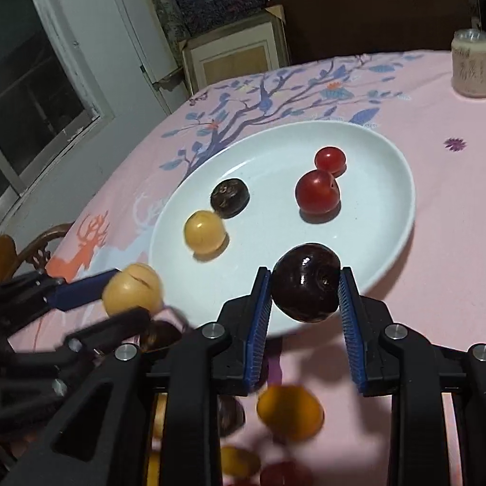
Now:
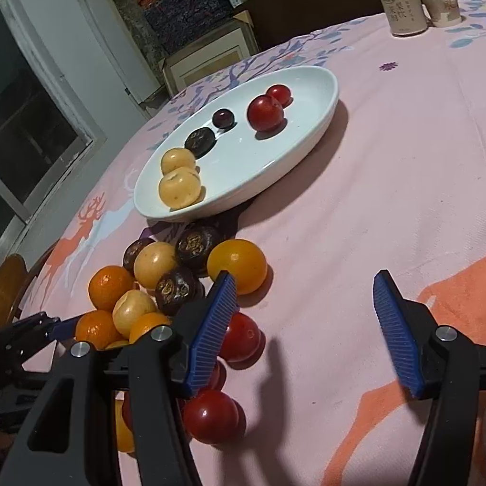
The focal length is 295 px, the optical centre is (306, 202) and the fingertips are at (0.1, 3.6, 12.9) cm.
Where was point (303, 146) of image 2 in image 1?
[374, 273]
